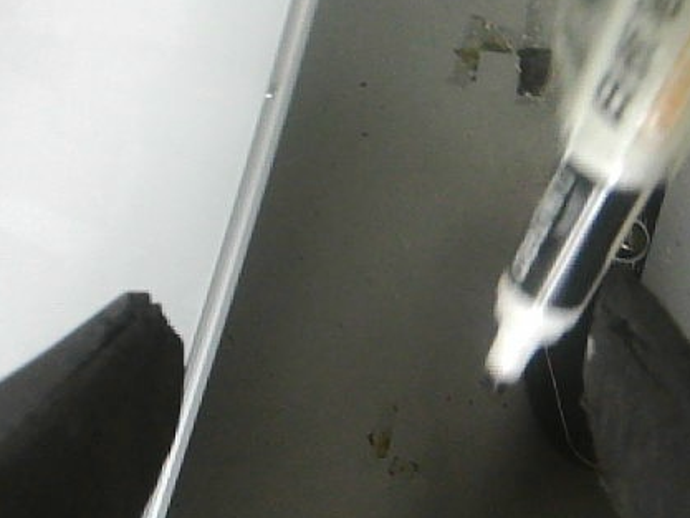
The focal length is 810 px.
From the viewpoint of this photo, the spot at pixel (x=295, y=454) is 1119 mm away.
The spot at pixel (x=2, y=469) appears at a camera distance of 78 mm.
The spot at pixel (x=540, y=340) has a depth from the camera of 132 mm.
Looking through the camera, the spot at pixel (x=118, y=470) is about 103 mm away.
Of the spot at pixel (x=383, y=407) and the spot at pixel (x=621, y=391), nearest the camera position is the spot at pixel (x=621, y=391).
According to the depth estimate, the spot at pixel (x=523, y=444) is 1079 mm from the camera.
